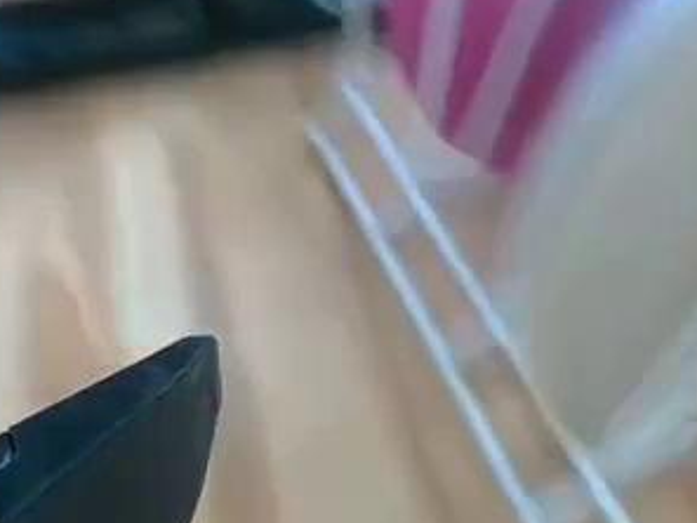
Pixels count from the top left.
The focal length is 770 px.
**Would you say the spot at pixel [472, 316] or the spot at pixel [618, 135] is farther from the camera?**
the spot at pixel [472, 316]

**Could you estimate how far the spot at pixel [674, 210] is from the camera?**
0.180 m

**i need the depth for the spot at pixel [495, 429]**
0.281 m

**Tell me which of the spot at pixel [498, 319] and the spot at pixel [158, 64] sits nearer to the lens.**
the spot at pixel [498, 319]

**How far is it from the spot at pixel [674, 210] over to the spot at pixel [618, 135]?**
0.026 m

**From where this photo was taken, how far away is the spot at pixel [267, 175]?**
0.366 m

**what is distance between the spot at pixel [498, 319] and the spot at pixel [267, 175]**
0.132 m

